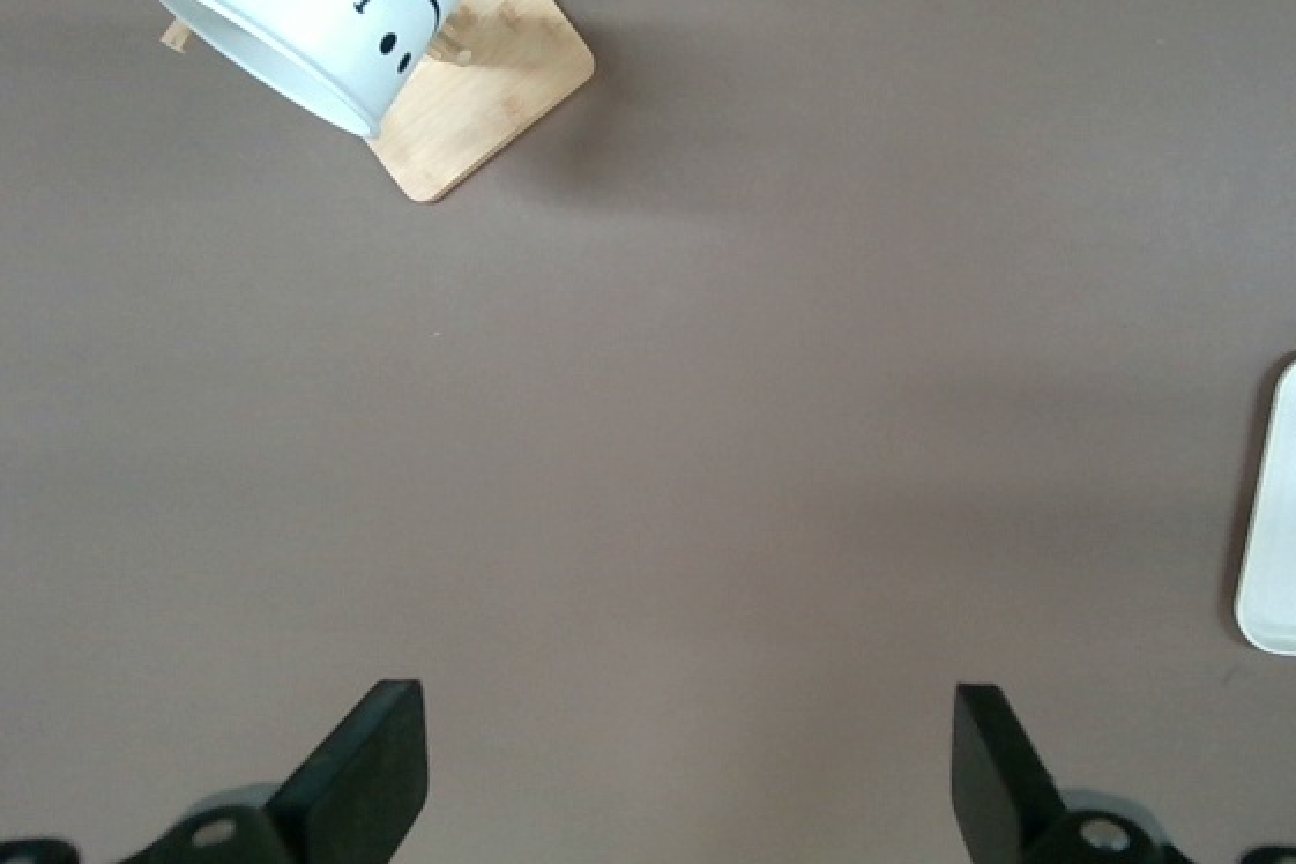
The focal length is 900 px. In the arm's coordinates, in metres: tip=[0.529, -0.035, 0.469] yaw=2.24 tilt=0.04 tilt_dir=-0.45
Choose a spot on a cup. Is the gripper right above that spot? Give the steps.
Cup: pixel (331, 24)
Where the gripper would land: (759, 408)
Gap right in the picture ≈ -0.150 m
Gap up in the picture ≈ 0.185 m
Picture right, in the arm's axes = (cos(yaw), sin(yaw)) = (cos(2.24), sin(2.24)) = (-0.620, 0.784)
Picture up, in the arm's axes = (-sin(yaw), cos(yaw)) = (-0.784, -0.620)
Move = gap right * picture right + gap up * picture up = -0.150 * (-0.620, 0.784) + 0.185 * (-0.784, -0.620) = (-0.052, -0.232) m
Goal = tip + move = (0.529, -0.035) + (-0.052, -0.232) = (0.477, -0.267) m
Distance to move = sqrt((-0.052)^2 + (-0.232)^2) = 0.238 m
Lined up (within 0.02 m)? 0.238 >= 0.02, so no
